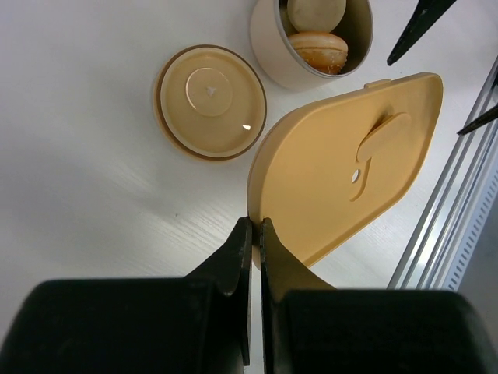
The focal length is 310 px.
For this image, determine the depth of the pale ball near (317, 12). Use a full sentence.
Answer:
The estimated depth of the pale ball near (317, 12) from the camera is 0.309 meters.
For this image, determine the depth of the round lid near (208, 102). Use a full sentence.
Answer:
The estimated depth of the round lid near (208, 102) from the camera is 0.295 meters.
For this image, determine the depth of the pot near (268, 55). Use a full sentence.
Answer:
The estimated depth of the pot near (268, 55) from the camera is 0.302 meters.
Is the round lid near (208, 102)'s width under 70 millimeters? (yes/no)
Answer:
No
